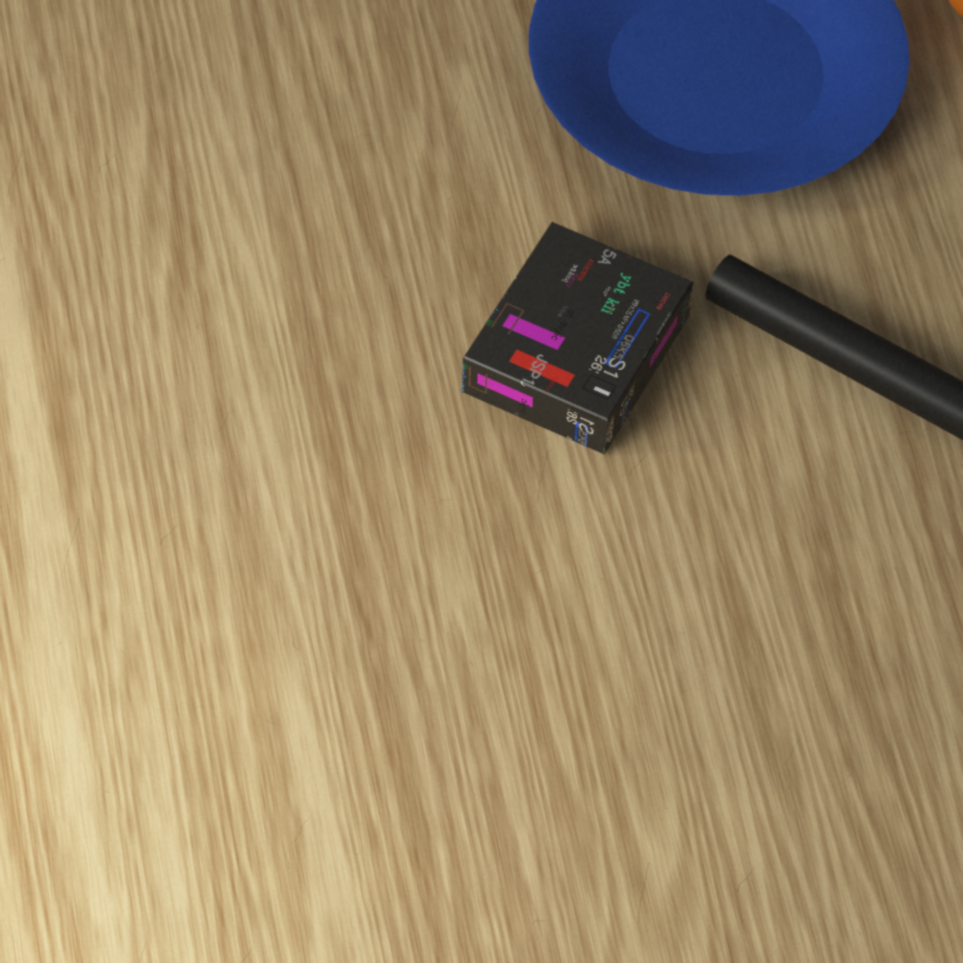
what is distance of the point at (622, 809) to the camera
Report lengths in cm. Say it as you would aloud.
one hundred sixty centimetres
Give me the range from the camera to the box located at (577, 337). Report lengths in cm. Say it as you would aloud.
one hundred seventy centimetres
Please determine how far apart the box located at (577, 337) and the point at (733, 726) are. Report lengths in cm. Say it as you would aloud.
twenty-one centimetres
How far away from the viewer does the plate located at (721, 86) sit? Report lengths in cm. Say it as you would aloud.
one hundred eighty-two centimetres
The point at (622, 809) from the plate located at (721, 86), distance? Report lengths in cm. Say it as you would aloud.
forty-two centimetres
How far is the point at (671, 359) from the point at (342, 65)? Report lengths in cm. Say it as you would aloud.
twenty-four centimetres
